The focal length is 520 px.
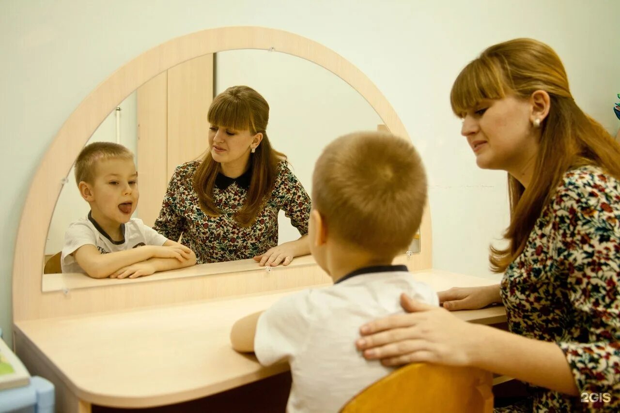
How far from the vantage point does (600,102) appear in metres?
2.30

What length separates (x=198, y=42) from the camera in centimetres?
128

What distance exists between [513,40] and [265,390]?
3.21 ft

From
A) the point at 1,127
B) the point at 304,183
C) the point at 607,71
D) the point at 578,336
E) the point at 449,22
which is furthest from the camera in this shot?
the point at 607,71

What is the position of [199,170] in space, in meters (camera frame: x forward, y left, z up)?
(1.31, 0.28, 0.09)

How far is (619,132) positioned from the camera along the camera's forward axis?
2182mm

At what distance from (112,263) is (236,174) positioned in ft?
1.25

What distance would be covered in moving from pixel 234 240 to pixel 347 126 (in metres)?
0.49

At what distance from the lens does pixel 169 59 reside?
4.08 feet

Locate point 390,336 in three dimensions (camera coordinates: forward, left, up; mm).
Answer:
(744, -116, -187)

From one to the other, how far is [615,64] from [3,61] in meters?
2.42

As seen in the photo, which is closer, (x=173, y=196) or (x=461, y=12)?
(x=173, y=196)

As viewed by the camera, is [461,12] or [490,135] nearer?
[490,135]

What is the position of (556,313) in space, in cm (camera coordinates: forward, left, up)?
(97, -46, -20)

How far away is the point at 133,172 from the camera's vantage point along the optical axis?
3.97 ft

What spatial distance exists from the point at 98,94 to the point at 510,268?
3.17ft

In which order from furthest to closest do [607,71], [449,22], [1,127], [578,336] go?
[607,71] → [449,22] → [1,127] → [578,336]

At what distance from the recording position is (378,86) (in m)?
1.65

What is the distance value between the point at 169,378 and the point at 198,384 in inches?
2.0

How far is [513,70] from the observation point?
1043mm

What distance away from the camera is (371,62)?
5.37 feet

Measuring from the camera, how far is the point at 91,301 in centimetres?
115

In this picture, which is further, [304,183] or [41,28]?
[304,183]
